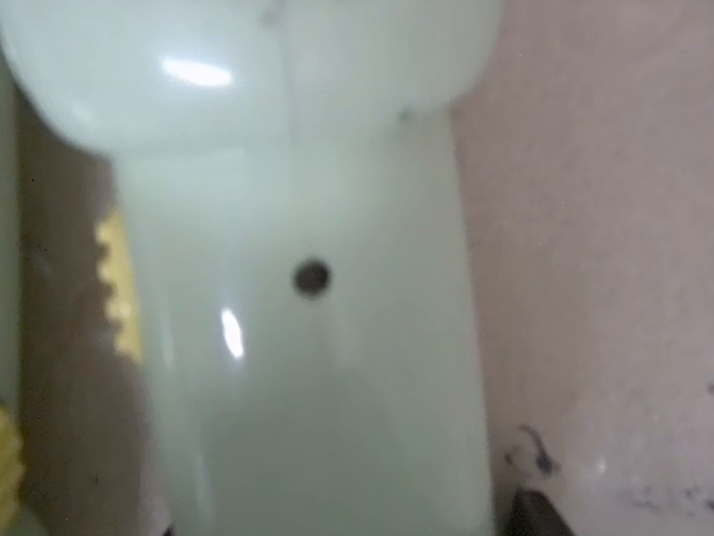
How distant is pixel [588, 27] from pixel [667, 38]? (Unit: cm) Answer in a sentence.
distance from pixel [667, 38] to pixel [588, 27] is roughly 1.0 cm
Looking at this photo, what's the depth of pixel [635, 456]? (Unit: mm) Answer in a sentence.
The camera is separated from pixel [635, 456] by 98 mm.
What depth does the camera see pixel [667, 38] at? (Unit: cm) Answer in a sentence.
From where the picture was taken, pixel [667, 38] is about 7.8 cm away.
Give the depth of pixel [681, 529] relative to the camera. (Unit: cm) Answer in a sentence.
The camera is separated from pixel [681, 529] by 10.1 cm.
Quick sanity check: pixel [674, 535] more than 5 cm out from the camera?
Yes
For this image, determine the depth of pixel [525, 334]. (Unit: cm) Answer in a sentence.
The distance from the camera to pixel [525, 334] is 9.3 cm.
